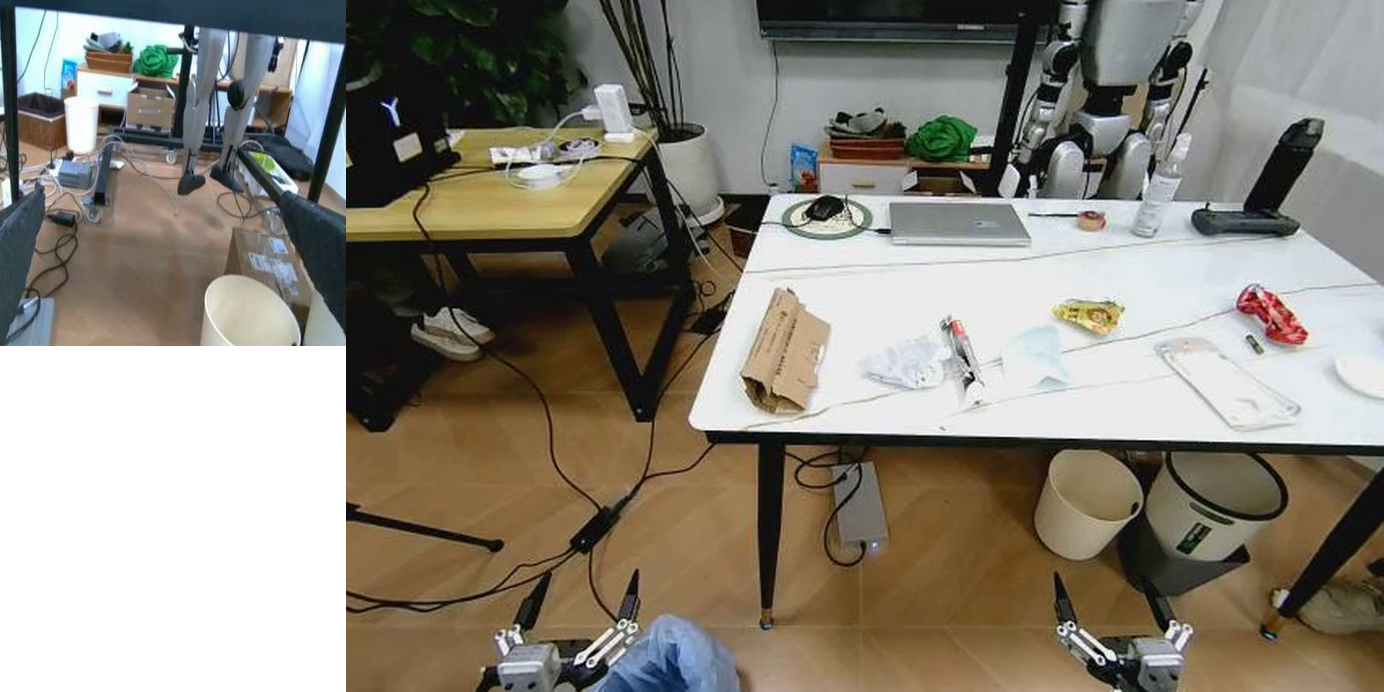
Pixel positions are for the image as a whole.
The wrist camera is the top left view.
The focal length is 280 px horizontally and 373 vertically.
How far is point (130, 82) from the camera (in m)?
2.27
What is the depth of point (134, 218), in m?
1.46
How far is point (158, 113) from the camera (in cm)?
217.0
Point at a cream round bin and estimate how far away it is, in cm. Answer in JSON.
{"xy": [248, 338], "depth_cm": 79.1}
